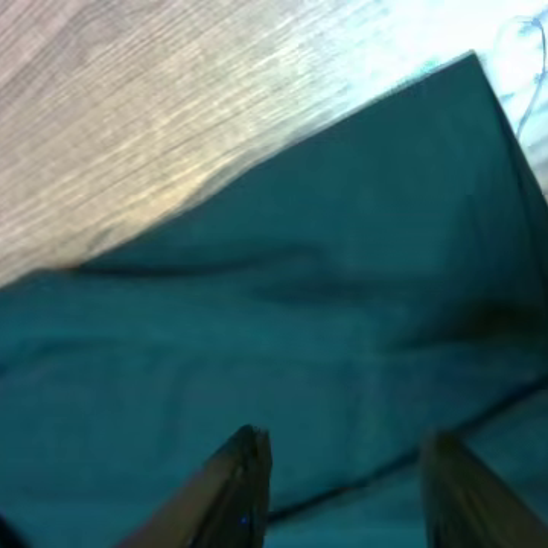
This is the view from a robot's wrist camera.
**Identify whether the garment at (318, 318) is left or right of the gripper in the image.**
Hmm, left.

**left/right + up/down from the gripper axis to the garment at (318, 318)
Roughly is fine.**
It's 1cm to the left and 5cm down in the gripper's frame.

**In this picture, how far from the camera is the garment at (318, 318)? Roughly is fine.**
The camera is 24cm from the garment at (318, 318).

